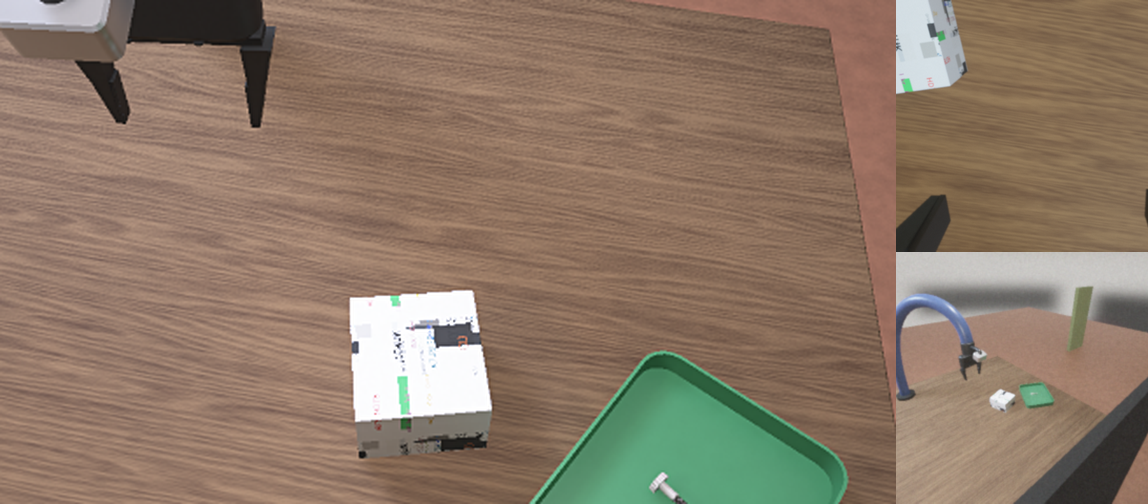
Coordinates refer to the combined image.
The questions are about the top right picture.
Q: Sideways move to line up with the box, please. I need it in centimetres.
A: left by 11.3
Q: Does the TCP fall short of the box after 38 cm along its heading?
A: No
